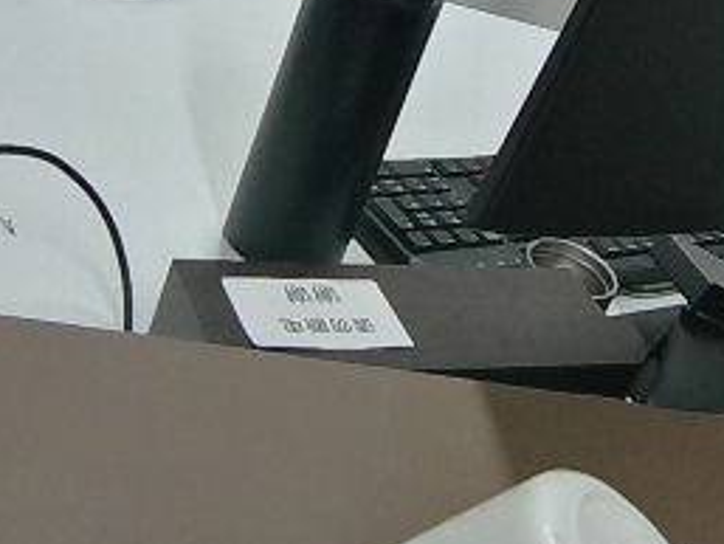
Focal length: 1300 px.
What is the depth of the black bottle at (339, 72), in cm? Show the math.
Physical size: about 6.7 cm
Endpoints: (284, 52), (403, 95)
Size in pixels = sqrt((403 - 284)^2 + (95 - 52)^2) = 127 px
Distance = focal length * physical size / size in pixels = 1300 * 6.7 / 127 = 68.6 cm
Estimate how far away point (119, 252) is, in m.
0.63
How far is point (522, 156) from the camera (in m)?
0.56
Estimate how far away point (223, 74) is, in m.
0.91
